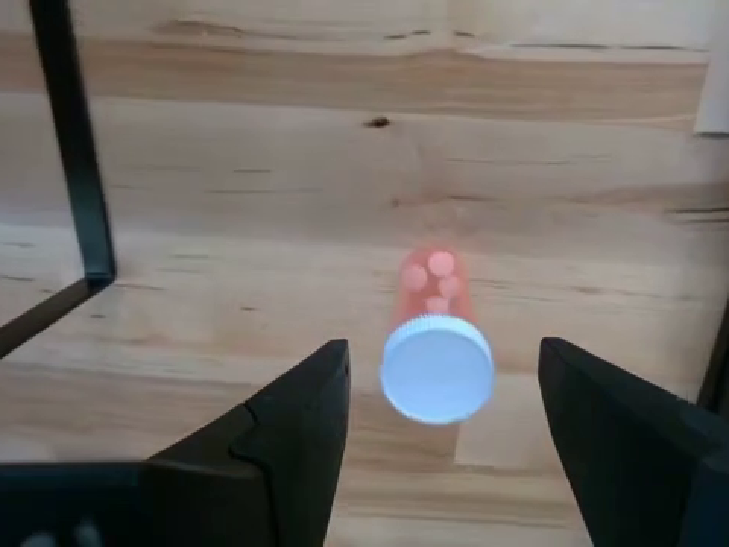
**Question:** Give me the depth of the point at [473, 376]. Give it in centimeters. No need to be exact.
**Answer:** 11 cm

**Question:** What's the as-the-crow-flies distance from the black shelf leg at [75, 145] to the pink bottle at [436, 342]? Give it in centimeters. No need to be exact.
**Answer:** 14 cm

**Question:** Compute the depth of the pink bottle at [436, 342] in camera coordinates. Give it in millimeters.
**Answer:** 111 mm

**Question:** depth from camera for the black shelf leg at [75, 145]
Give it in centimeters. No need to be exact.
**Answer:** 17 cm

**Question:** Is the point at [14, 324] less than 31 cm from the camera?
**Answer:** yes

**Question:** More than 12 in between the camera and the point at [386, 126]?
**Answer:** no

